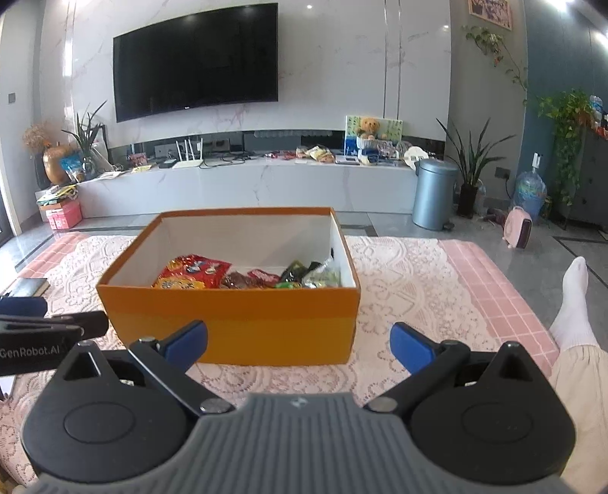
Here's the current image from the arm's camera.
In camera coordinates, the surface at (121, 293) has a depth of 261 mm.
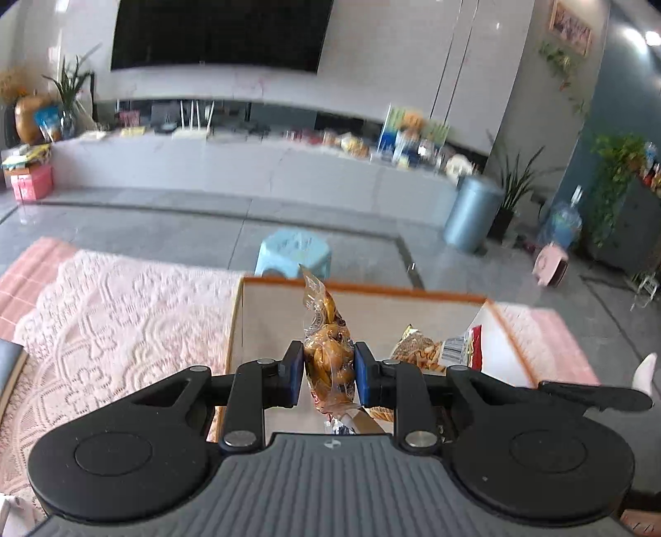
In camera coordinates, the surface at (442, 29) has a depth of 1207 mm.
